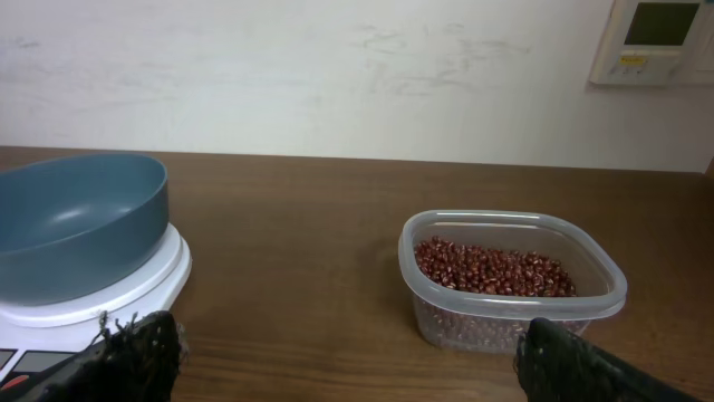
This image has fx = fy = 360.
Query: Measuring x from the photo's centre, increasing to the right, is the scale at (48, 331)'s horizontal error negative or positive?
Result: negative
Query: Would tapping the scale at (48, 331) from the left move it closer to the middle of the image?
Result: yes
